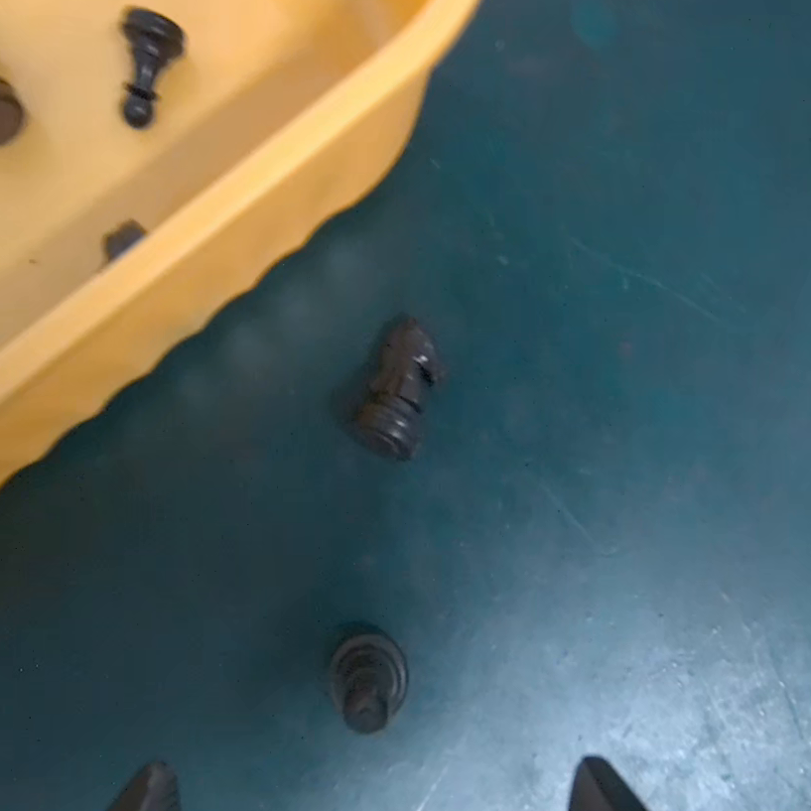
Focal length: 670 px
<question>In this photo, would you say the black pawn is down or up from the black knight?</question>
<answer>down</answer>
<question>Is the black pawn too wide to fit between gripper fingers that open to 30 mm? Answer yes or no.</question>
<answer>No.</answer>
